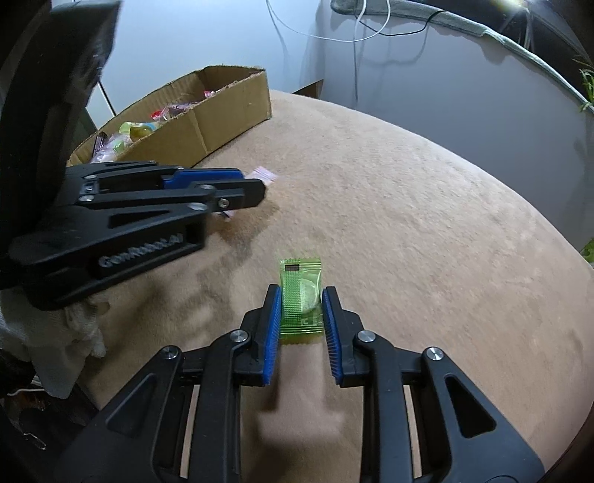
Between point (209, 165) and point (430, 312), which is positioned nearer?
point (430, 312)

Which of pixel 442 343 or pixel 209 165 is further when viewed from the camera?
pixel 209 165

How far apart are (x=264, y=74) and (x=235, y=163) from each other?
0.358 feet

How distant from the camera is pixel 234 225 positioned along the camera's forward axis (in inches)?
6.62

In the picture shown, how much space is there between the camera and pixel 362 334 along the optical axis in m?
0.077

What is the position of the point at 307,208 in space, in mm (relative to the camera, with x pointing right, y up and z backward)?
(6, 20, -172)

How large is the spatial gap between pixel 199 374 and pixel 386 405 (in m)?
0.060

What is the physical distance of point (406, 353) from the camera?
70 mm

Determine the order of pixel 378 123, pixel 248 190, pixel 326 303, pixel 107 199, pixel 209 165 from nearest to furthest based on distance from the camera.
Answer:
1. pixel 107 199
2. pixel 326 303
3. pixel 248 190
4. pixel 209 165
5. pixel 378 123

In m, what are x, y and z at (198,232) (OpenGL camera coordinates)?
(-0.038, 0.001, -0.081)

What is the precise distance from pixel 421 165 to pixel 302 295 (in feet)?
0.563

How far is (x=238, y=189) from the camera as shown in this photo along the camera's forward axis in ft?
0.420

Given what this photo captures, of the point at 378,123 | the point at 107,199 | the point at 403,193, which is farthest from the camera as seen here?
the point at 378,123

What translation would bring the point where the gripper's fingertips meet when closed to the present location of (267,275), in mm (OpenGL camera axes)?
(-22, 11, -16)

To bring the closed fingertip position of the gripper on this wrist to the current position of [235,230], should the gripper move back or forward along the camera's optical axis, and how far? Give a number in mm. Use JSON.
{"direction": "forward", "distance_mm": 37}

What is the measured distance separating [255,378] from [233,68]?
0.328 metres

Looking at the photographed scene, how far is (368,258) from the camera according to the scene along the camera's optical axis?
147 mm

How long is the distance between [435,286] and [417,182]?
96mm

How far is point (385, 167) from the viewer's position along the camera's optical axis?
192 millimetres

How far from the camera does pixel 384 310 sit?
0.419 feet

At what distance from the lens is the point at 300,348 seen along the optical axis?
0.390ft

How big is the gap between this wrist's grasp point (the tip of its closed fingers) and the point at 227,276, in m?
0.052

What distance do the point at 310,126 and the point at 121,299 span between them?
0.825ft

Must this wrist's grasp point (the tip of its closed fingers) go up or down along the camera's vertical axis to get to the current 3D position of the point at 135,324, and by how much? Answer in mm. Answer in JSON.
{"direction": "down", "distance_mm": 29}

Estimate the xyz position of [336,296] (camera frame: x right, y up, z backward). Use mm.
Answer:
(19, -30, -110)

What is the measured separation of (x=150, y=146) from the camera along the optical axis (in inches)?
6.10
